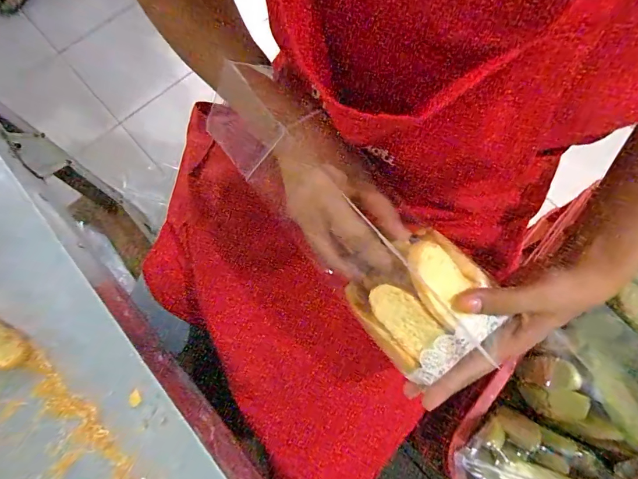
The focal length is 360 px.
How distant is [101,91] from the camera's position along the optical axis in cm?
119.1

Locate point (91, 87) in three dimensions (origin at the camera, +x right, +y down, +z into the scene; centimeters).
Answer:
(-75.0, -49.9, 116.4)

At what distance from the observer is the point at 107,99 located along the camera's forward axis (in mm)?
1202

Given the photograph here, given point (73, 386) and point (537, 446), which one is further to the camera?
point (537, 446)

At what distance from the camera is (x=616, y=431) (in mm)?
396

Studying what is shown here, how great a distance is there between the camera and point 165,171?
1183 mm

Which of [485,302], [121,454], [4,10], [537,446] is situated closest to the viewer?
[485,302]

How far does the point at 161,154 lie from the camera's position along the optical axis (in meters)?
1.186

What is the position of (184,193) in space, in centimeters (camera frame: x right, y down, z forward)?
(-16.5, -5.6, 43.6)

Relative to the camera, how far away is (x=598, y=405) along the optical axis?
408 mm

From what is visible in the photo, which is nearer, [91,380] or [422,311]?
[422,311]

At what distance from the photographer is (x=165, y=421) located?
32.6cm

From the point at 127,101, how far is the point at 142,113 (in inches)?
3.10

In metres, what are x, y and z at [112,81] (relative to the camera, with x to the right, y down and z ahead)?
(-0.726, -0.553, 1.239)

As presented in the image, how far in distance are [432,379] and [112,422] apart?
0.282 metres

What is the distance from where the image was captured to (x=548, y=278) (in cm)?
27.7

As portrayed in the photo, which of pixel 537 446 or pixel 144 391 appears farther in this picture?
pixel 537 446

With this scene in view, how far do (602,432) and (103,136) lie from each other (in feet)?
4.430

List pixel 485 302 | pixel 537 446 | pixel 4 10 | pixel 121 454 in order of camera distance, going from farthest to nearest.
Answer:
pixel 4 10
pixel 537 446
pixel 121 454
pixel 485 302

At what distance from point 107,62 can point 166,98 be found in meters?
0.240

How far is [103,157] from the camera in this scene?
42.83 inches

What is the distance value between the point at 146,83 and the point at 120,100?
0.487 feet

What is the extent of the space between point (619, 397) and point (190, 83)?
55.40 inches
